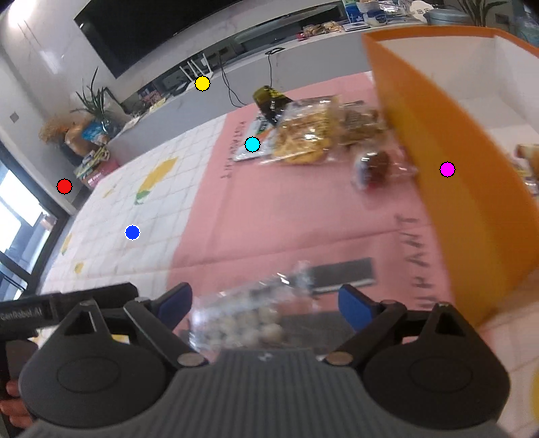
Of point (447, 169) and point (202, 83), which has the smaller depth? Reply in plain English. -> Point (447, 169) is closer to the camera.
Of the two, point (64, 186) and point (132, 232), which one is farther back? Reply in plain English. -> Point (64, 186), by depth.
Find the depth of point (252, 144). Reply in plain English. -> Roughly 35.2 cm.
